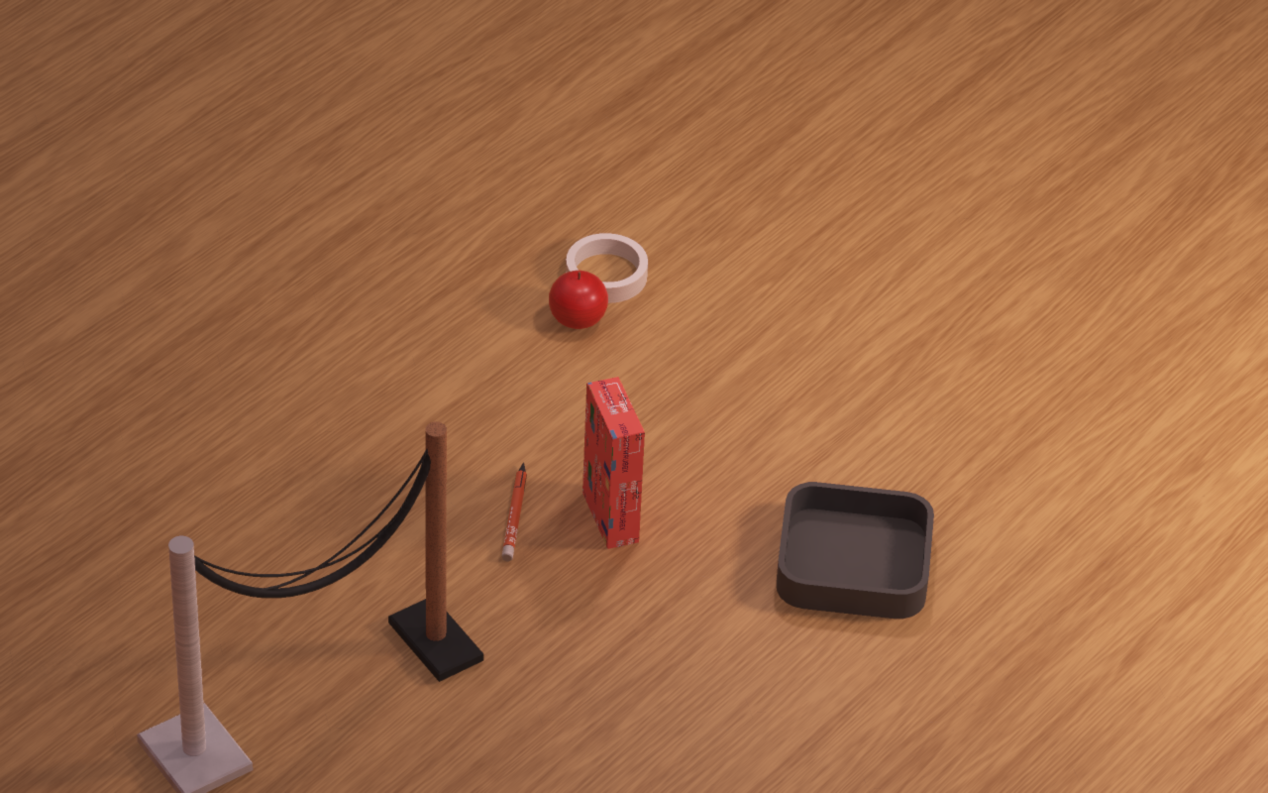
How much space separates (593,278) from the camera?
439.6 cm

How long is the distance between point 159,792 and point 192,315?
714mm

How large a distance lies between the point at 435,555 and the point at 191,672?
0.951 ft

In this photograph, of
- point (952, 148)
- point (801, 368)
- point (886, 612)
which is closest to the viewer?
point (886, 612)

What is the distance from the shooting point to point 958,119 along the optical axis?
4718 millimetres

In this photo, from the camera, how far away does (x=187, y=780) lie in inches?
153.22

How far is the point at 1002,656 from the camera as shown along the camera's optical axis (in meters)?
4.08

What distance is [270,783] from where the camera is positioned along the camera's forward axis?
3.91 m

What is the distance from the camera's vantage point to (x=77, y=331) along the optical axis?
14.393 ft

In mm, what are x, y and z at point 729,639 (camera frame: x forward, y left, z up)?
(4079, -102, -259)

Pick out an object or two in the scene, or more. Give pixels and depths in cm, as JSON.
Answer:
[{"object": "marker", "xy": [514, 513], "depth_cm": 418.5}]

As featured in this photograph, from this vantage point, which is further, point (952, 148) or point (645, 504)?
point (952, 148)

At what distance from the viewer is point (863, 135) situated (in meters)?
4.69

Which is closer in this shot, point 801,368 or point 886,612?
point 886,612

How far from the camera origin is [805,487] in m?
4.19

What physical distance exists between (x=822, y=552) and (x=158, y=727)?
0.75 m

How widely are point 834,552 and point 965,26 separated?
953 mm

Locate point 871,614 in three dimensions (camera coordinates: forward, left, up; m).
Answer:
(4.108, -0.254, -0.233)
